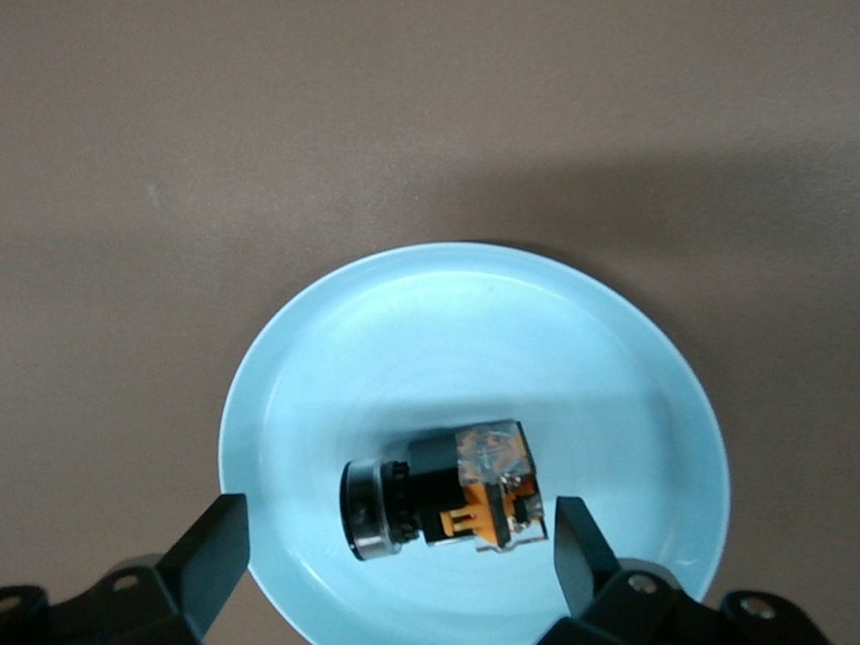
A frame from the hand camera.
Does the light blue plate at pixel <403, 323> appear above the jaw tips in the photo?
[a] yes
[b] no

[a]

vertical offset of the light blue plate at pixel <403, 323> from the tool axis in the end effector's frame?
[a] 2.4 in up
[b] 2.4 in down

[a]

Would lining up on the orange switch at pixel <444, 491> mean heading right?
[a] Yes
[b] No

[a]

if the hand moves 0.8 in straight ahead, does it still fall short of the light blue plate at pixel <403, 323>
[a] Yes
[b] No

[a]

